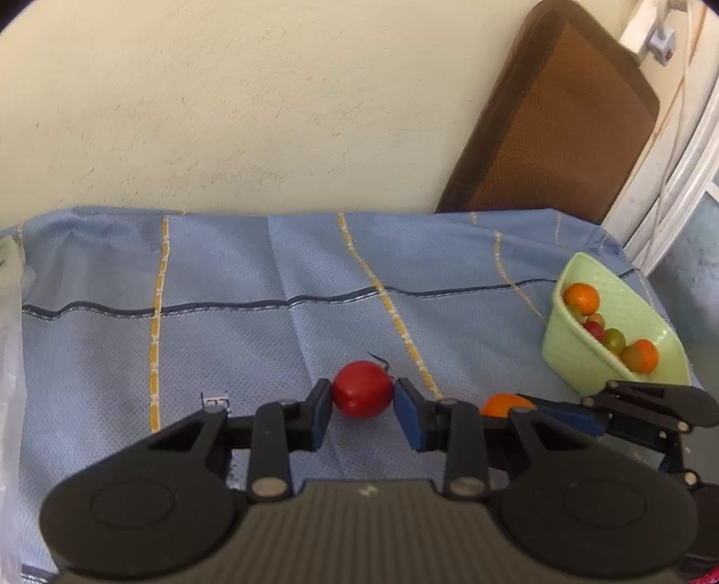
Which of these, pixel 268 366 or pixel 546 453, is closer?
pixel 546 453

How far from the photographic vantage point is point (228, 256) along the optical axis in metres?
0.226

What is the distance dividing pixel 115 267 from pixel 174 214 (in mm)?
75

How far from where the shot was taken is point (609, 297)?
302 millimetres

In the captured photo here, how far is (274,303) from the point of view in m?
0.207

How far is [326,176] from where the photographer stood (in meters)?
0.292

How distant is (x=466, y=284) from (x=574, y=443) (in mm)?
222

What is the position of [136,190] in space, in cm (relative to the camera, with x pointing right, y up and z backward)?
(-19.9, 10.3, -22.4)

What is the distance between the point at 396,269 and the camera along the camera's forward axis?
266mm

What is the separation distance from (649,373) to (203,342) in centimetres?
40.2

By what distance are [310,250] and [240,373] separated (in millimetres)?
124

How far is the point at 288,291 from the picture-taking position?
0.219 metres

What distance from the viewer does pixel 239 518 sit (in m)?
0.051

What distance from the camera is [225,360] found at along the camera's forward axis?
16.7 cm

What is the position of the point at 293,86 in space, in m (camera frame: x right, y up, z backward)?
(-0.059, 0.176, -0.216)

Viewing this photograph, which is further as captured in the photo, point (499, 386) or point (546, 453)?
point (499, 386)

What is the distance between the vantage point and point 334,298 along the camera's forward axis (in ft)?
0.737

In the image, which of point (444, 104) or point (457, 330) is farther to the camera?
point (444, 104)

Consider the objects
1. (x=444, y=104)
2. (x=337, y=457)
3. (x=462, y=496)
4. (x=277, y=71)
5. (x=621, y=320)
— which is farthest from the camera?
(x=621, y=320)

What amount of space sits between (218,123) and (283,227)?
0.346ft

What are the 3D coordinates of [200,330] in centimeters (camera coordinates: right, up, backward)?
(-9.6, -1.2, -17.5)

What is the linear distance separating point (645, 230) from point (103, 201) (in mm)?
819

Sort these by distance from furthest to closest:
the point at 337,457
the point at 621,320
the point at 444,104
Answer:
the point at 621,320 → the point at 444,104 → the point at 337,457
